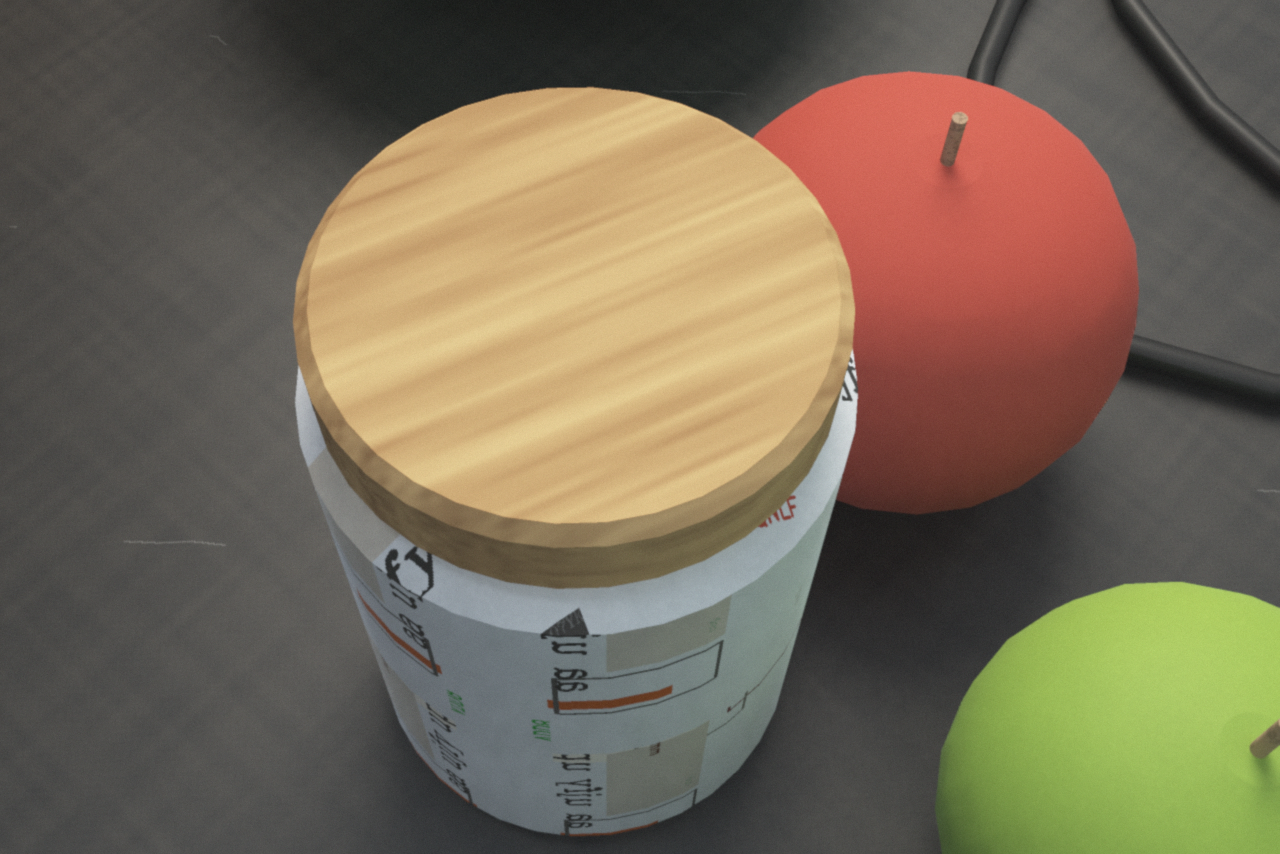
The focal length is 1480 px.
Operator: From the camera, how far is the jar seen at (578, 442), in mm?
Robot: 168
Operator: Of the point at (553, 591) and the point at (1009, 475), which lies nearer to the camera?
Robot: point at (553, 591)
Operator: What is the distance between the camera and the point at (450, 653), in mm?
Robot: 192
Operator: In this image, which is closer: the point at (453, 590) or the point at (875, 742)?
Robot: point at (453, 590)
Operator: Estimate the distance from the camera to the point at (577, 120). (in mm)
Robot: 192
